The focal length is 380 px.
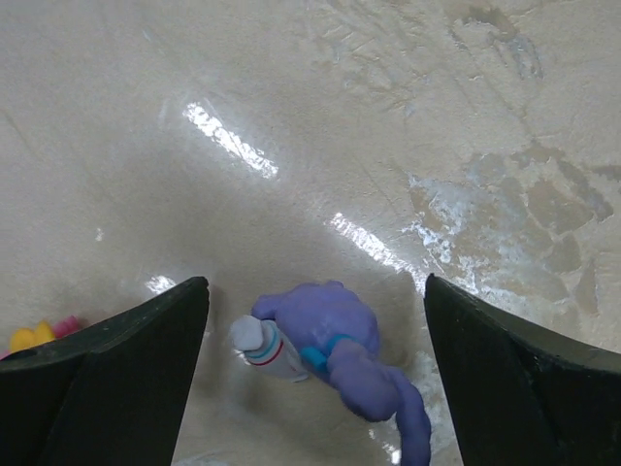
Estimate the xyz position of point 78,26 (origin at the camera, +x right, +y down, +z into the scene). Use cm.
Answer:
(-10.4, -9.2, 16.3)

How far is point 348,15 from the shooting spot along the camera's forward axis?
168mm

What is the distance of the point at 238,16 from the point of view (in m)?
0.166

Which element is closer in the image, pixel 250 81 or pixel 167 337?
pixel 167 337

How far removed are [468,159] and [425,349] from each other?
85 millimetres

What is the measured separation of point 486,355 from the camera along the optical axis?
3.73 inches

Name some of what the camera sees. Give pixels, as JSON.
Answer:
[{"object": "blue-purple bunny", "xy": [325, 331]}]

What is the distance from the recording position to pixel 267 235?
0.162 metres

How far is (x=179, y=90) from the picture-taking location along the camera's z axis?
6.44 inches

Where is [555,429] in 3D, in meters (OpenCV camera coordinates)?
(0.043, 0.034, 0.068)

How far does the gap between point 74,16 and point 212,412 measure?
18.0 cm

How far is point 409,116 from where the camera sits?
0.167 metres

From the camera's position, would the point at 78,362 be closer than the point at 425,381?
Yes

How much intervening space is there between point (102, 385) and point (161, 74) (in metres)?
0.135

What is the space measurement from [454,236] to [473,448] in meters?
0.087

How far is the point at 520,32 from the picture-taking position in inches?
6.71

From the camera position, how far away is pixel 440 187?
16.6cm
